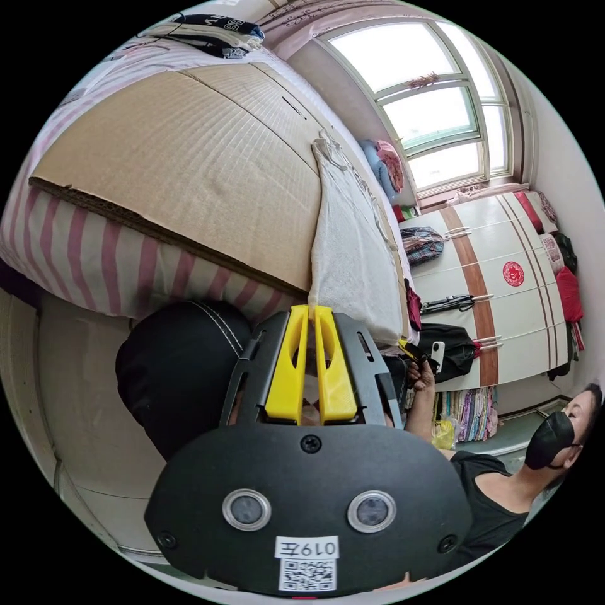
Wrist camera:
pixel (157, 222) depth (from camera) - 14 cm
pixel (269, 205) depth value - 29 cm
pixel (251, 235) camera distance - 25 cm
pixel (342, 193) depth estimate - 59 cm
